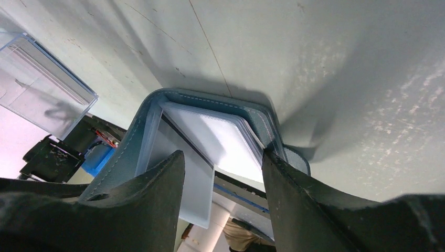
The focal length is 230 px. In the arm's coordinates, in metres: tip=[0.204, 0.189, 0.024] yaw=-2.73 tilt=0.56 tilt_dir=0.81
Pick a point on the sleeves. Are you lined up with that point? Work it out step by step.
Sleeves: at (220, 139)
Spot straight below the gripper: (227, 146)
Offset right in the image ≈ -0.006 m
Offset up in the image ≈ 0.006 m
Image right, in the arm's axes = (cos(yaw), sin(yaw)) = (cos(-2.73), sin(-2.73)) = (-0.916, -0.400)
Image up, in the arm's axes = (-sin(yaw), cos(yaw)) = (0.400, -0.916)
Move = offset right · image right + offset up · image up = -0.006 · (-0.916, -0.400) + 0.006 · (0.400, -0.916) = (0.008, -0.003) m
Goal = tip + move = (0.204, 0.189) + (0.008, -0.003) = (0.212, 0.186) m
Length of the move = √(0.008² + (-0.003)²) = 0.009 m
Lined up (within 0.02 m)? 0.009 < 0.02, so yes
